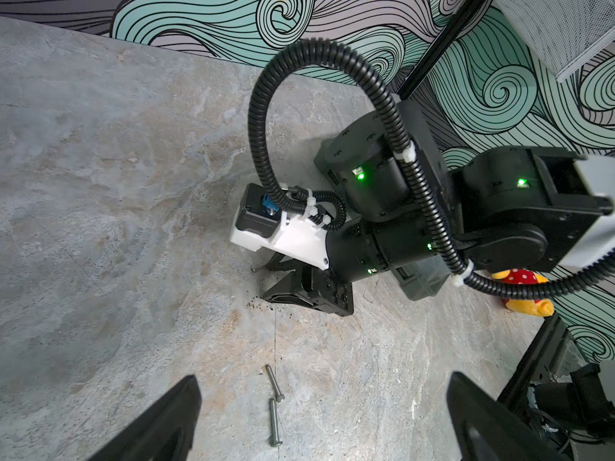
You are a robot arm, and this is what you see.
Query: tcp to the screw seen at (x=272, y=378) along the approach axis, how far
(Unit: centimetres) Answer in a sentence.
Result: Ignoring sideways offset, the screw seen at (x=272, y=378) is ahead of the fingertips along the tool axis by 12.1cm.
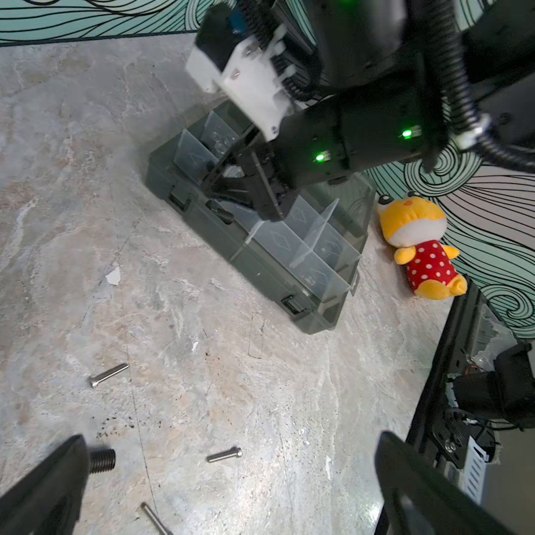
Query: tcp to the screw seen at (x=235, y=452) along the approach axis, how far
(Unit: centimetres) Answer in a sentence.
Result: Ignoring sideways offset, the screw seen at (x=235, y=452) is ahead of the fingertips along the tool axis by 13.2cm.
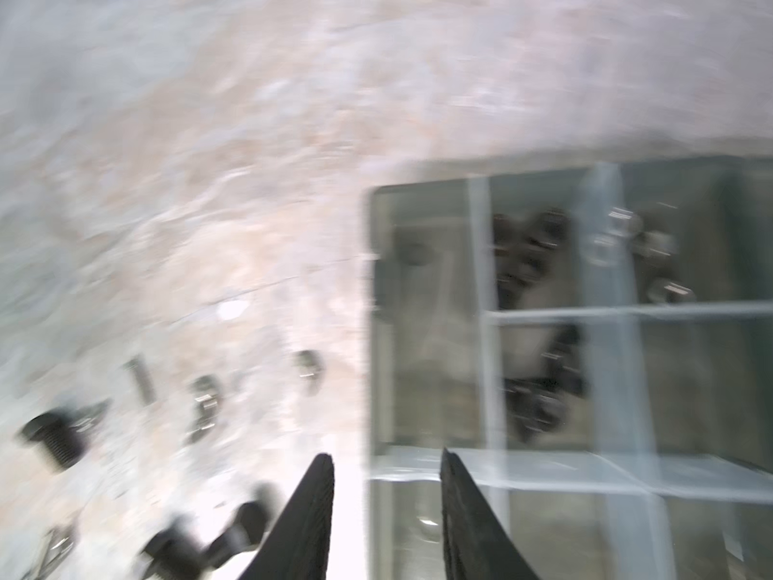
Query: tcp to the black bolt seen at (x=49, y=429) along the approach axis, how far
(Unit: centimetres) Answer in a sentence.
Result: Ignoring sideways offset, the black bolt seen at (x=49, y=429) is ahead of the fingertips along the tool axis by 10.8cm.
